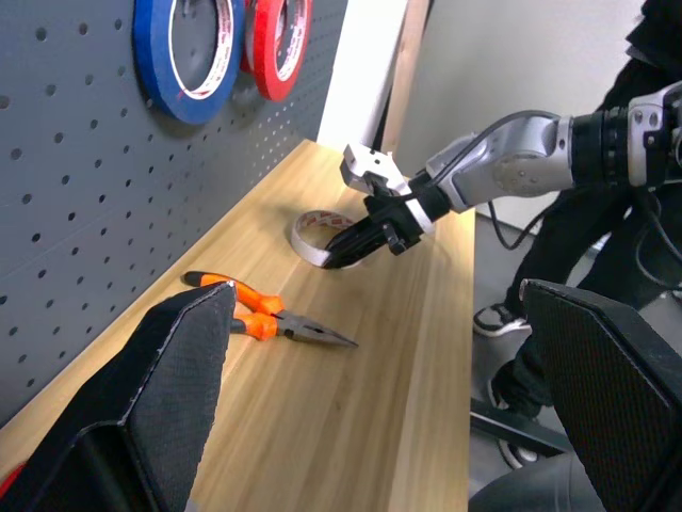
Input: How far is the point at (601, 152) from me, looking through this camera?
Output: 32.0 cm
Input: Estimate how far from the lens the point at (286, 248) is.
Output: 44.1 cm
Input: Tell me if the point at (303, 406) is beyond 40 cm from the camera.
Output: no
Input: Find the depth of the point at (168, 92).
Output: 25.8 cm
